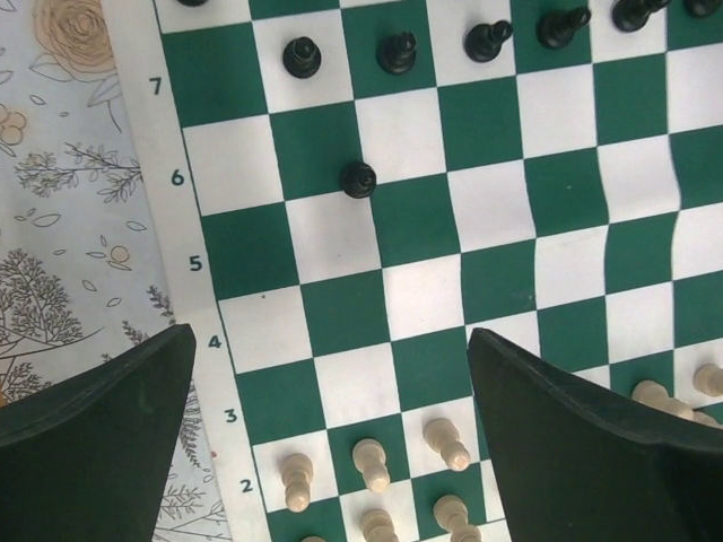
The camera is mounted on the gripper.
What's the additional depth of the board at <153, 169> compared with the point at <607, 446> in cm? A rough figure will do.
approx. 12 cm
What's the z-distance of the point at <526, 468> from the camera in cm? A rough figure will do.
approx. 11 cm
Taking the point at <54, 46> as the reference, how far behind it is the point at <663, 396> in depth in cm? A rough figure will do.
approx. 7 cm
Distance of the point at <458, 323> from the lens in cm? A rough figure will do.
approx. 23 cm
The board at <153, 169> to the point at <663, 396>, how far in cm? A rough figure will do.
approx. 27 cm
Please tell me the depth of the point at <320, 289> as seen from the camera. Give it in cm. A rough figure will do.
approx. 22 cm
